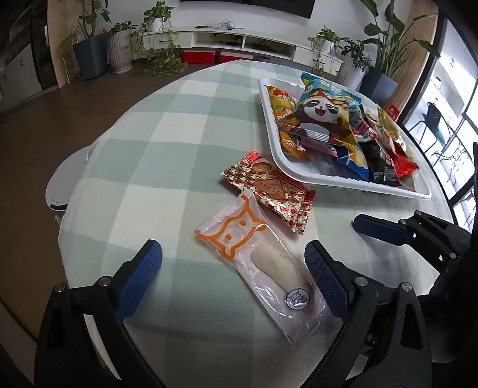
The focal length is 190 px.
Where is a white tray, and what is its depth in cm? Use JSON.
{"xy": [299, 170], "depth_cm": 14.6}
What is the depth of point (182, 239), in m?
0.131
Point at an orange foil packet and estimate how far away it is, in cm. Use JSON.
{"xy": [276, 190], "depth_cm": 15.5}
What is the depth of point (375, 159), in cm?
15.6
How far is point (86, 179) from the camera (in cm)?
14.8
